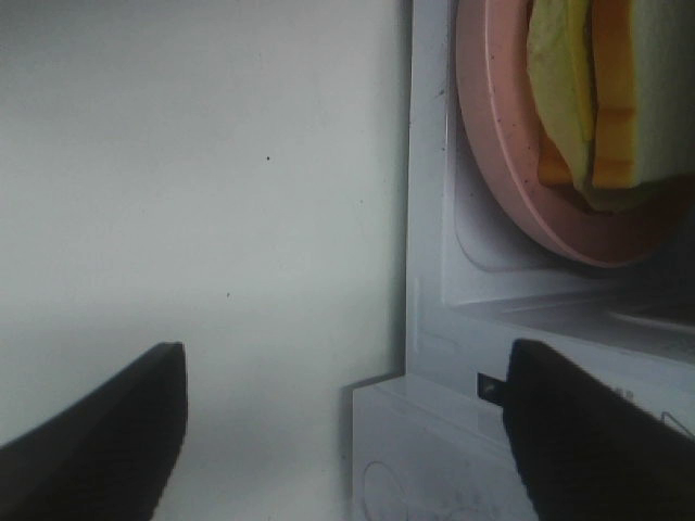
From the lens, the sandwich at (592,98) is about 28.6 cm away.
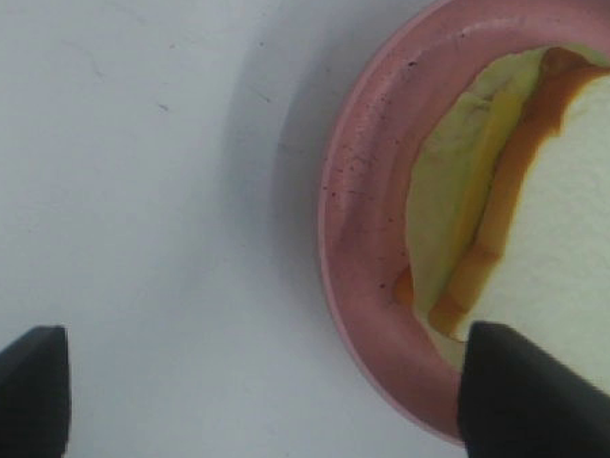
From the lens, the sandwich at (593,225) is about 28.7 cm away.
